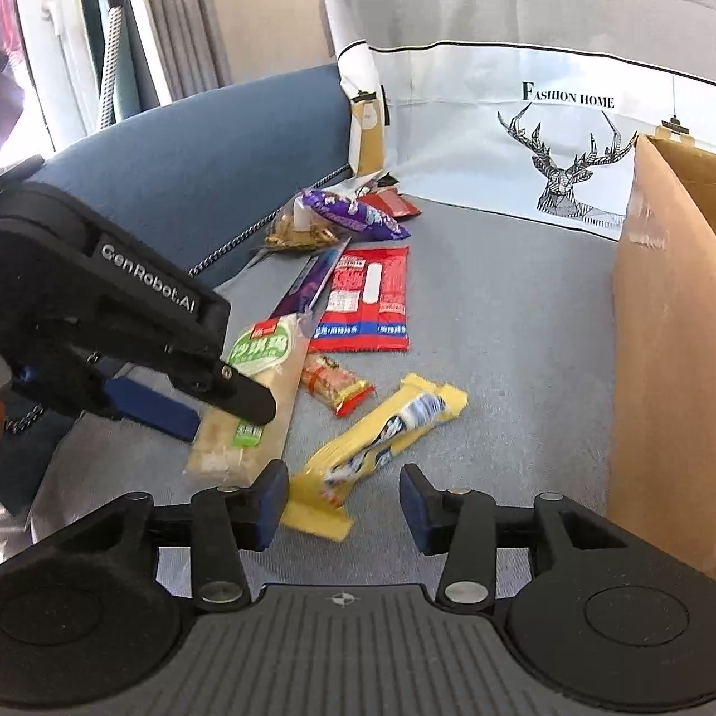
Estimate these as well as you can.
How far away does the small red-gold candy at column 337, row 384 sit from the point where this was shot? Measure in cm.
23.3

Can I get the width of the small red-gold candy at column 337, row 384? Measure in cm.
2.4

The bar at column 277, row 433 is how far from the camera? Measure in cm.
20.3

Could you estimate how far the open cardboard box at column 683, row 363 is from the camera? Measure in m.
0.112

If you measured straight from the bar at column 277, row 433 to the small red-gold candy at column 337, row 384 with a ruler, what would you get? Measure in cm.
4.8

